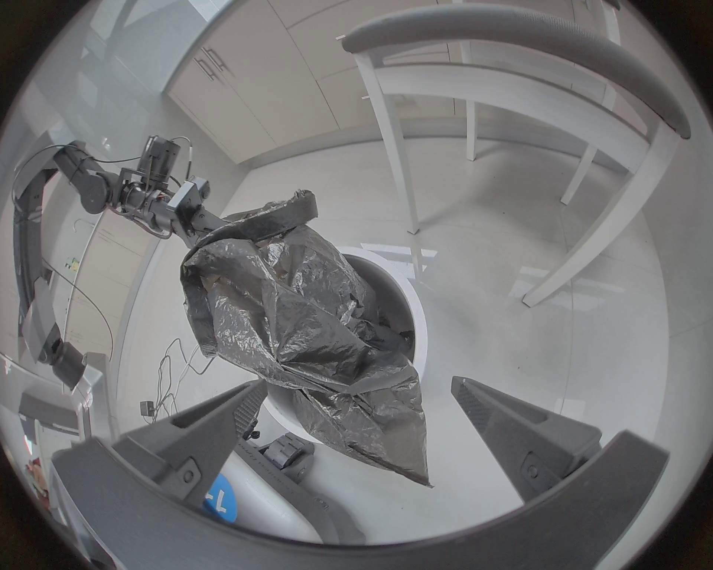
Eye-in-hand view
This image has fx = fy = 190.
**I'd like the distance from the camera to the spot at pixel (503, 250).
[a] 18.6 cm [b] 39.7 cm**
[b]

**Guess how far the spot at pixel (182, 252) is from the lens.
[a] 21.7 cm [b] 105.0 cm [c] 47.8 cm**
[b]

**The spot at pixel (480, 297) is how far from the camera?
[a] 18.0 cm [b] 8.5 cm [c] 38.3 cm**
[c]

**For this image, is the spot at pixel (238, 184) less than 70 cm away from the camera?
[a] Yes [b] No**
[b]

**Looking at this photo, would you say the spot at pixel (488, 423) is nearer to the camera than the spot at pixel (236, 352)?
[a] Yes [b] No**
[a]

**the depth at the spot at pixel (265, 342)?
[a] 16.6 cm [b] 10.2 cm**
[b]

